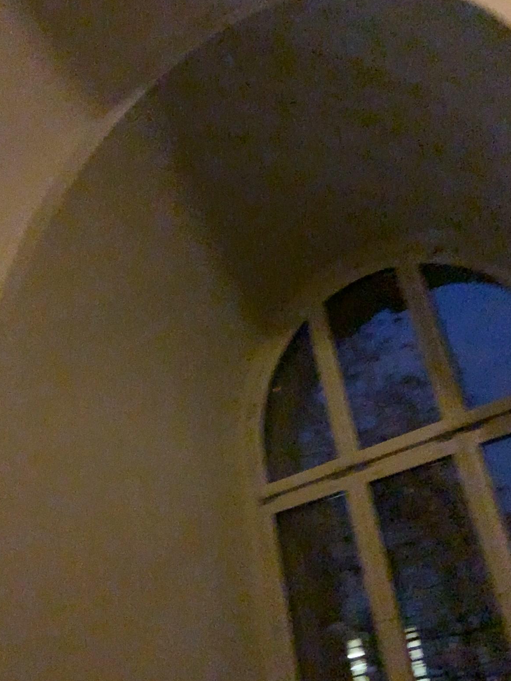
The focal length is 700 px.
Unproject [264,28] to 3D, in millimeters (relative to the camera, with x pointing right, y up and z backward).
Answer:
(33, 1188, -2655)

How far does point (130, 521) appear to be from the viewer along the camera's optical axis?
3.08 meters

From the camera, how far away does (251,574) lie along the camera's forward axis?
3.35 meters

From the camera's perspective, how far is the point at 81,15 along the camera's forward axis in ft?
9.13

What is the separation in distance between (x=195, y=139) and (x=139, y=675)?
227 centimetres

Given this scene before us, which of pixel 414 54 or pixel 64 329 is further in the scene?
pixel 64 329

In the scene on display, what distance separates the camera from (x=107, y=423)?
3230mm

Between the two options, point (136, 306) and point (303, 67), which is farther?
point (136, 306)

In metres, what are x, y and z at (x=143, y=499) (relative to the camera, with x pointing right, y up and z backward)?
(-0.52, -0.73, -3.20)

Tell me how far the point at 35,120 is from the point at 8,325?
0.90 metres

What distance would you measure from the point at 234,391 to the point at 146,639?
4.68 feet

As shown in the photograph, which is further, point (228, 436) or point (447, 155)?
point (228, 436)

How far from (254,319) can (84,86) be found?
1496mm

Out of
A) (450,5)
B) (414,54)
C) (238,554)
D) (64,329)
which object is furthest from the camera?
(238,554)

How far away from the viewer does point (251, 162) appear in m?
3.22

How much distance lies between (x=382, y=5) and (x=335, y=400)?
1758 millimetres

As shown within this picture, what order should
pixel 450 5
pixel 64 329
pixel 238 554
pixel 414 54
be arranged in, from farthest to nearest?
pixel 238 554 > pixel 64 329 > pixel 414 54 > pixel 450 5

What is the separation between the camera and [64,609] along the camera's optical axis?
2.66m

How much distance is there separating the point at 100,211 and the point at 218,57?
86 cm

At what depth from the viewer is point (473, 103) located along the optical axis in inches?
93.0

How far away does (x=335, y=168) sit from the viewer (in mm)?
3242

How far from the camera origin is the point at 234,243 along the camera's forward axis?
11.6ft

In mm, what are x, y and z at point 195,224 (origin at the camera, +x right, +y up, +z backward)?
(-294, 569, -3405)
